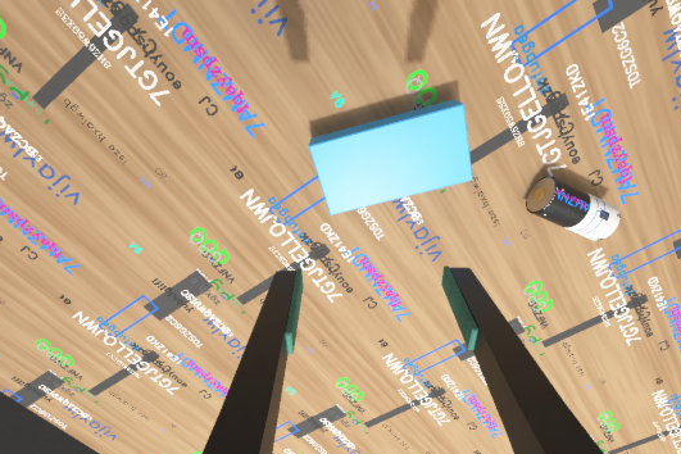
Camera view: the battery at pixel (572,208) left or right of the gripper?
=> The battery at pixel (572,208) is positioned to the gripper's right.
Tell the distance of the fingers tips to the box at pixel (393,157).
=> The box at pixel (393,157) sits 10.8cm from the gripper's fingertips.
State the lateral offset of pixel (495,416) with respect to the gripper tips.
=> Centering the tool tip on pixel (495,416) calls for a sideways translation of 13.4cm right.
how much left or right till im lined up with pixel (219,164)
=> With respect to the gripper tips, the lateral displacement of pixel (219,164) is 9.0cm left.
